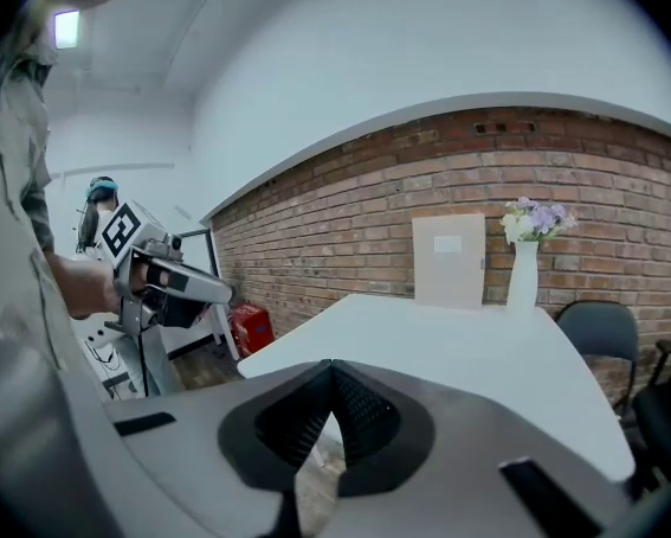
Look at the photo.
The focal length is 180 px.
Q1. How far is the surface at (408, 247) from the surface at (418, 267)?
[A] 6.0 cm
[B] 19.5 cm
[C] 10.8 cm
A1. [C] 10.8 cm

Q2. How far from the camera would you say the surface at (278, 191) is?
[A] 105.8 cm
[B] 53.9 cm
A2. [A] 105.8 cm

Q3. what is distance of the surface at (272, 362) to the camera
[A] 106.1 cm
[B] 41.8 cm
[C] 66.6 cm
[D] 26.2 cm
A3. [B] 41.8 cm

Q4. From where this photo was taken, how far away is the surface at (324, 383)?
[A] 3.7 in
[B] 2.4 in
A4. [A] 3.7 in

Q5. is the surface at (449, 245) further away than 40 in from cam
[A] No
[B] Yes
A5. [A] No

